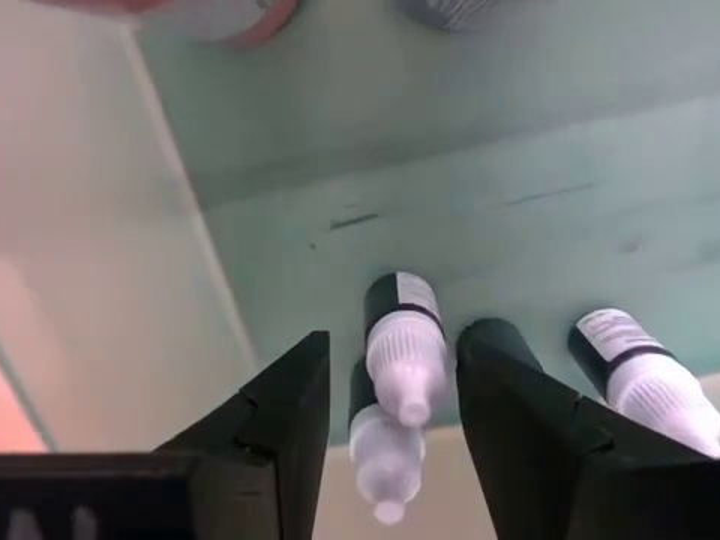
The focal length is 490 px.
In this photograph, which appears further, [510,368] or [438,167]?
[438,167]

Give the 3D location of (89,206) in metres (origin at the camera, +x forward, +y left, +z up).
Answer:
(0.126, 0.071, 0.017)

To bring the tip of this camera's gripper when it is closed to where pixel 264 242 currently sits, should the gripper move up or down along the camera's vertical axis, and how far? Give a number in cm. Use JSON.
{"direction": "up", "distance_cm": 2.7}

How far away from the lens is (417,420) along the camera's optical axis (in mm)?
93

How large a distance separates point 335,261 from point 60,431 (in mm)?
106

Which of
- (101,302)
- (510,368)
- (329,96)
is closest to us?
(510,368)

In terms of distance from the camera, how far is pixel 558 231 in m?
0.126

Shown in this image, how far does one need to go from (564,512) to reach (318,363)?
4.4 cm

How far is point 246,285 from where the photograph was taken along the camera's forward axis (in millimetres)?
133

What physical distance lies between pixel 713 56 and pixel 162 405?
0.172 metres

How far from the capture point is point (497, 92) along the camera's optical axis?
0.114 metres

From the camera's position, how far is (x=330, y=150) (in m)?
0.119

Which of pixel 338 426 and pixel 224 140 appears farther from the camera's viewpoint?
pixel 338 426

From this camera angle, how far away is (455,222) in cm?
12.6

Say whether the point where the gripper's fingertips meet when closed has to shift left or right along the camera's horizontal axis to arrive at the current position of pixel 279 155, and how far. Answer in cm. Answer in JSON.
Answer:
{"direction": "left", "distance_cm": 2.9}

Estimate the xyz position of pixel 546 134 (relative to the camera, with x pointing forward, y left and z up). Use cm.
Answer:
(11.7, -4.5, 3.3)

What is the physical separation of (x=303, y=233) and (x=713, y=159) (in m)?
0.103

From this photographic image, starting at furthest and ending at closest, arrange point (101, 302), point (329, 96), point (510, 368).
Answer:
1. point (101, 302)
2. point (329, 96)
3. point (510, 368)

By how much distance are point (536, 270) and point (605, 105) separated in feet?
0.142

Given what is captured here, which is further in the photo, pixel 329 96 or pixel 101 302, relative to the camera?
pixel 101 302

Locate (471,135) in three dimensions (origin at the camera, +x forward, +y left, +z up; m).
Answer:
(0.118, -0.027, 0.032)

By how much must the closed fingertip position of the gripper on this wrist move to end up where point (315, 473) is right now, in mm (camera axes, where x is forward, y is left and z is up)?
(-24, 17, -16)

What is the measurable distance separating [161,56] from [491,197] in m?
0.086

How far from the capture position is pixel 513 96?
0.114 meters

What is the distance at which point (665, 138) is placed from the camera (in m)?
0.117

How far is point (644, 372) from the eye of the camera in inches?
4.15

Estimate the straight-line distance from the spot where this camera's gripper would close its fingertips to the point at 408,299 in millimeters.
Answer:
15
